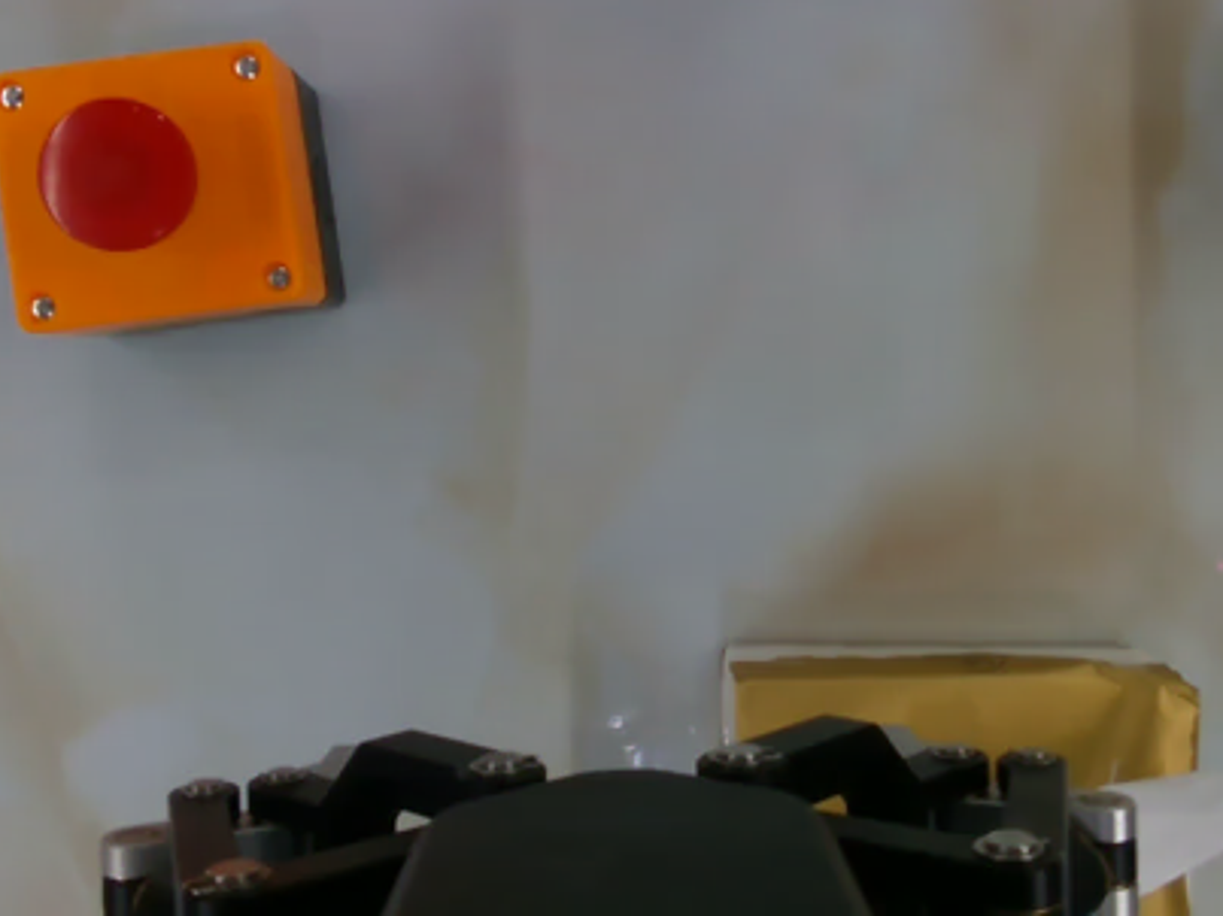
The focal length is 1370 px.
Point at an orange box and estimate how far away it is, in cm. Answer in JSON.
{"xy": [156, 147], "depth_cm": 36.1}
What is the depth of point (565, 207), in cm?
44.5
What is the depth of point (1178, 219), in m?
0.448
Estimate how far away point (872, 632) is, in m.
0.450
